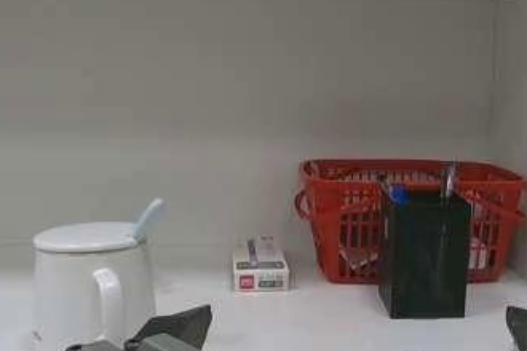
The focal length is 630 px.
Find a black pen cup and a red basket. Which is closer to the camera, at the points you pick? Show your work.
Black pen cup: pixel (425, 254), depth ~ 56.6 cm
Red basket: pixel (350, 233), depth ~ 65.1 cm
Depths: 56.6 < 65.1
Closer to the camera: black pen cup
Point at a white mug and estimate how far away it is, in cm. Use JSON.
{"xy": [90, 291], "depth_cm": 44.2}
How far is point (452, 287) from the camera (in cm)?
57.5
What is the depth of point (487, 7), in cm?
79.4
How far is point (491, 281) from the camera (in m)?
0.686
